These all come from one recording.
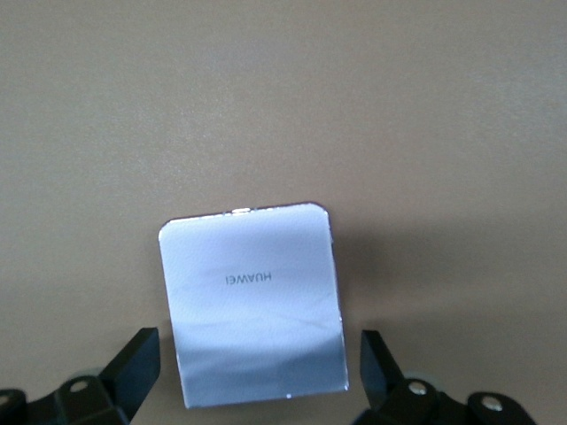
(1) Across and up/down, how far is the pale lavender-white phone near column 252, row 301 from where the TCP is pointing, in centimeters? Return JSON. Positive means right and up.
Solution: {"right_cm": -0.3, "up_cm": 2.5}
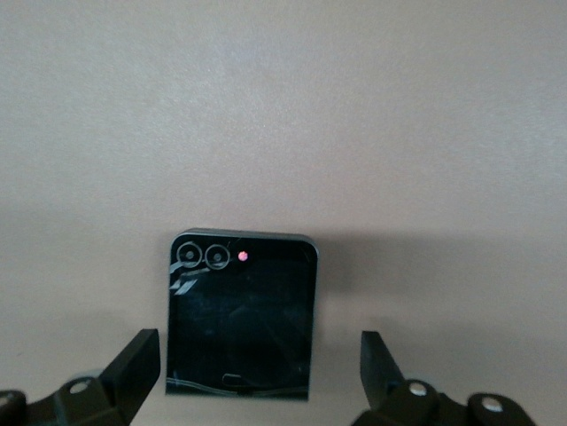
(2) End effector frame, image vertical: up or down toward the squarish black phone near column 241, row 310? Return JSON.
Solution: {"result": "up"}
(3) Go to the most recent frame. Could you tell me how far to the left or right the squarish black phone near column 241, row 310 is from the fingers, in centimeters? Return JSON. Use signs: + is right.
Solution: {"right_cm": -1.0}
